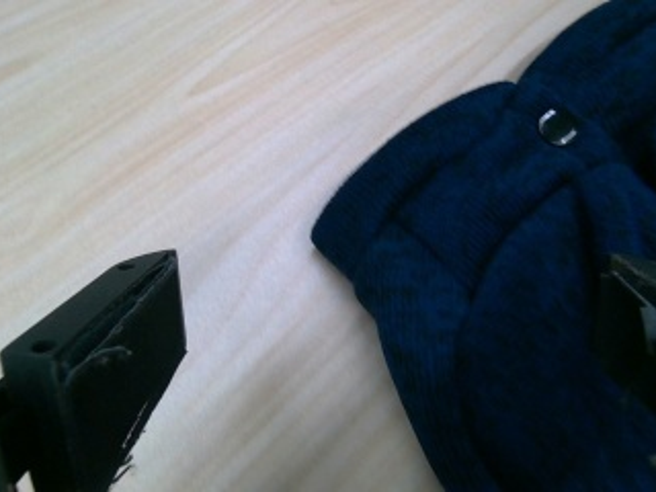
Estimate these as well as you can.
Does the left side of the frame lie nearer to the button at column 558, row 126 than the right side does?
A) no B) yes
A
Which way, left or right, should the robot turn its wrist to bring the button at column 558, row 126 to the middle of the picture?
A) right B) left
A
